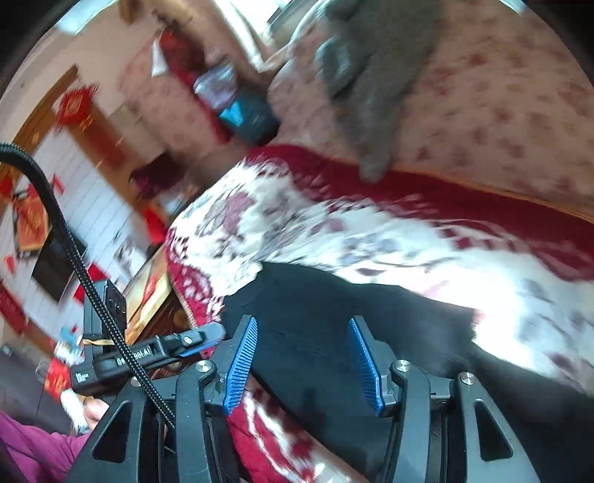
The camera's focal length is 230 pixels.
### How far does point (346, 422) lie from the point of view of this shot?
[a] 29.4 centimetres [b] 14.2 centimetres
b

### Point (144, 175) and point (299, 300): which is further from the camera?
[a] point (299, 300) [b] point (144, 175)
b

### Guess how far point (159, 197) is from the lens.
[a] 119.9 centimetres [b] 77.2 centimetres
a

